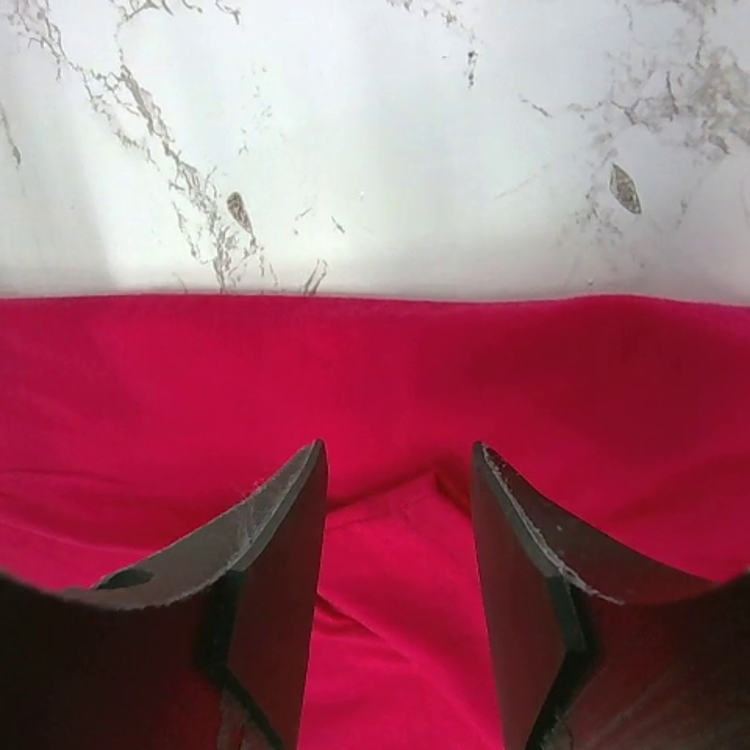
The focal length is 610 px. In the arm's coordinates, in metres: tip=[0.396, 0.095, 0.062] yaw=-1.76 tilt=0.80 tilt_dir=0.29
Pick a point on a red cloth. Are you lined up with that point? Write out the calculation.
Red cloth: pixel (728, 438)
Where the gripper would land if lowered straight down: (452, 426)
Gap right in the image ~ 0.072 m
Gap up in the image ~ 0.006 m
Image right, in the arm's axes = (cos(yaw), sin(yaw)) = (cos(-1.76), sin(-1.76)) = (-0.188, -0.982)
Image up, in the arm's axes = (-sin(yaw), cos(yaw)) = (0.982, -0.188)
Move = gap right * image right + gap up * image up = 0.072 * (-0.188, -0.982) + 0.006 * (0.982, -0.188) = (-0.008, -0.072) m
New position = tip + move = (0.396, 0.095) + (-0.008, -0.072) = (0.388, 0.023) m
Length of the move = sqrt((-0.008)**2 + (-0.072)**2) = 0.072 m
Lined up (within 0.02 m)? 0.072 >= 0.02, so no
